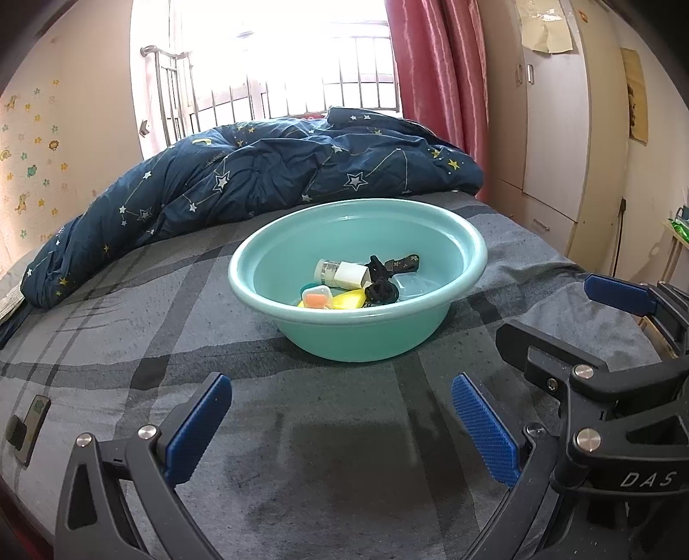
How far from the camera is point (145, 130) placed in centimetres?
94.4

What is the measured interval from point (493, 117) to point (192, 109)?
6.402 feet

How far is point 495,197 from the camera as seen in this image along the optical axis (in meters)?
1.19

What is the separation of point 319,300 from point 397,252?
0.15 m

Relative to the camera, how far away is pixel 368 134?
1.967 ft

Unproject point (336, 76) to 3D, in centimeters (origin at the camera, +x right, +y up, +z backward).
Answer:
(-2.5, 153.8, -136.3)

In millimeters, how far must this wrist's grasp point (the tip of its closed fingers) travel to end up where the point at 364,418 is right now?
99

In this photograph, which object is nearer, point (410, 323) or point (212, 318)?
point (410, 323)

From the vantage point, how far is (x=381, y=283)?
31.8cm

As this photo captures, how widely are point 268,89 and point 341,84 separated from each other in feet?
1.66

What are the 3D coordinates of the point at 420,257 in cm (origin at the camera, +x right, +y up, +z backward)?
(11.1, 5.5, -34.8)

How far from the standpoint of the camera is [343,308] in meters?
0.31

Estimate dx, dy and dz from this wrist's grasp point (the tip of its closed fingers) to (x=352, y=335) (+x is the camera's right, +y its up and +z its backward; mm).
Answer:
(11, 6, -75)

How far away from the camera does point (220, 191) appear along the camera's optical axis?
0.56 m

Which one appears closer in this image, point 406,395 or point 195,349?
point 406,395

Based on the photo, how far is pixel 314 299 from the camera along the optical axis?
299 mm

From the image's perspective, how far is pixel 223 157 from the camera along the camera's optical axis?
2.090 ft

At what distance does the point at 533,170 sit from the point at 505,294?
1014 mm

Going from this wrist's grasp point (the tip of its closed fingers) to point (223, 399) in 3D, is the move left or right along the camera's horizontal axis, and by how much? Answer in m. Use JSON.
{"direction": "left", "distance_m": 0.049}

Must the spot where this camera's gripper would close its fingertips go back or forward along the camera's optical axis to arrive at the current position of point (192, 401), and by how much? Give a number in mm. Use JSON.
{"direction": "back", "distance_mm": 48}

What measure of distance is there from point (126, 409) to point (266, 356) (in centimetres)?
19.2

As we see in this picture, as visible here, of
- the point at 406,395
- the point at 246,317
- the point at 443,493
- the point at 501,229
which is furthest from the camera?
the point at 501,229

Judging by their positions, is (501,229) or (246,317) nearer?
(246,317)

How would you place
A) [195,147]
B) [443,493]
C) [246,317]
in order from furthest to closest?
[195,147]
[246,317]
[443,493]

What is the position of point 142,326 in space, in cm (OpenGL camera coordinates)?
(-31.9, -4.5, -34.0)

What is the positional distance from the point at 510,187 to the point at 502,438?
1405 millimetres

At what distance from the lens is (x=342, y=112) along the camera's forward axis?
663mm
